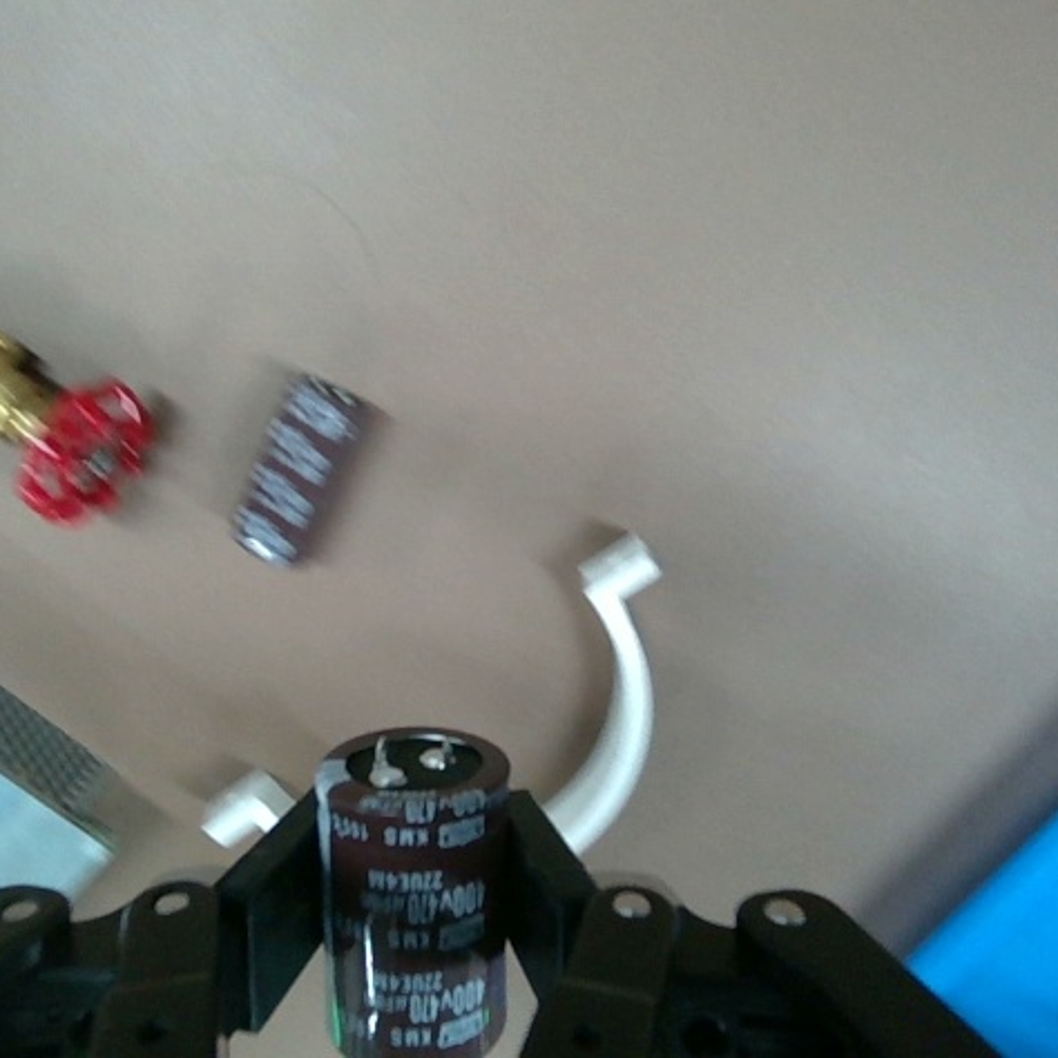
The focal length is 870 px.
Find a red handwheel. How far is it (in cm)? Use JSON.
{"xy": [97, 438], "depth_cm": 27.4}
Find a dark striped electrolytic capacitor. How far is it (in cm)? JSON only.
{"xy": [409, 800], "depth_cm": 12.1}
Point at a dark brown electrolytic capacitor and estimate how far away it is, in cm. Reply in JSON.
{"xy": [320, 422], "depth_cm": 28.3}
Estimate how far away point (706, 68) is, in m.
0.282
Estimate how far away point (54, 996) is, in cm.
9.7
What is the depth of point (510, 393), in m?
0.310
